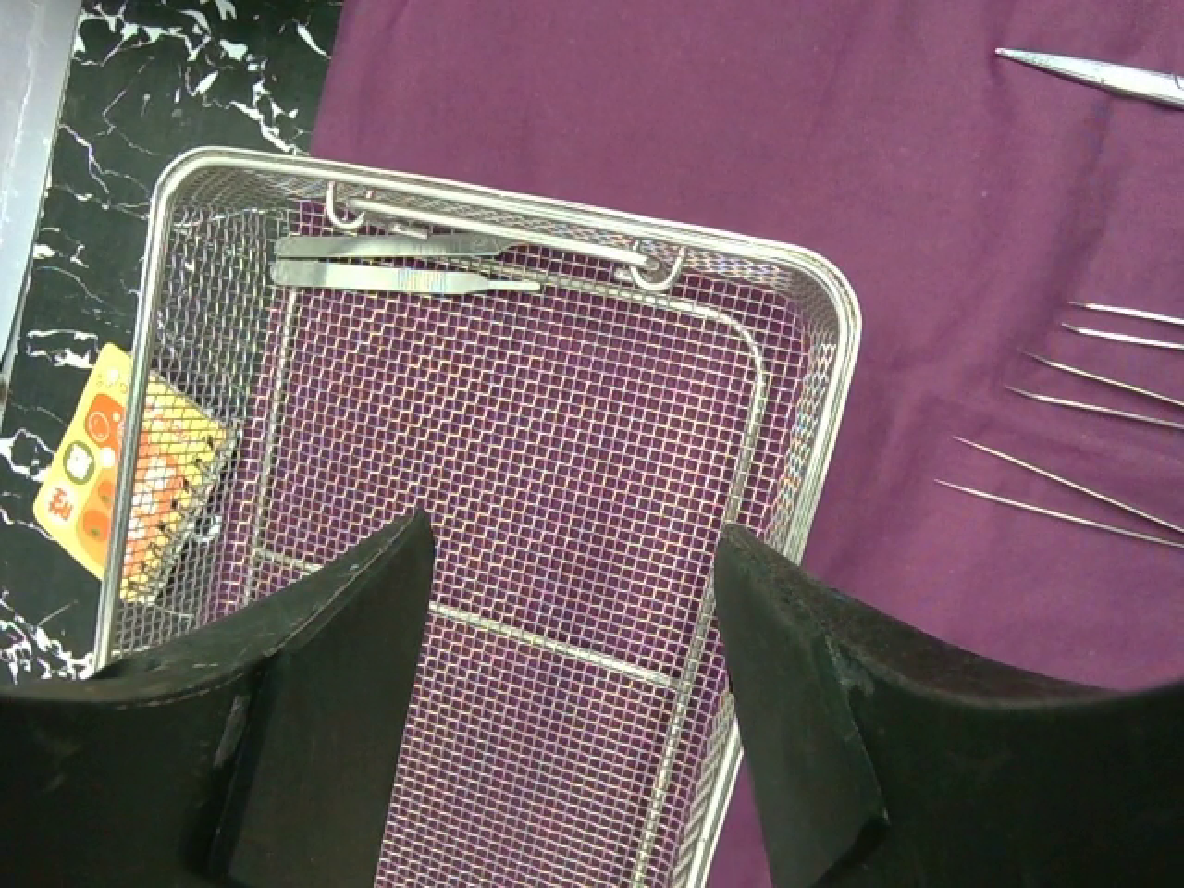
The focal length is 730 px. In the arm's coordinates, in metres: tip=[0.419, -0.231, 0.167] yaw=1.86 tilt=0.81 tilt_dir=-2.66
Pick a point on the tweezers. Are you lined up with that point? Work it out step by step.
Tweezers: at (1129, 82)
Going straight down, the gripper lands at: (649, 466)
Offset right in the image ≈ 0.163 m
Offset up in the image ≈ 0.135 m
Image right, in the arm's axes = (cos(yaw), sin(yaw)) = (cos(1.86), sin(1.86)) = (-0.285, 0.958)
Image up, in the arm's axes = (-sin(yaw), cos(yaw)) = (-0.958, -0.285)
Move = offset right · image right + offset up · image up = 0.163 · (-0.285, 0.958) + 0.135 · (-0.958, -0.285) = (-0.176, 0.118) m
New position = tip + move = (0.419, -0.231) + (-0.176, 0.118) = (0.243, -0.113) m
Distance to move = √((-0.176)² + 0.118²) = 0.212 m
Lined up (within 0.02 m)? 0.212 ≥ 0.02, so no
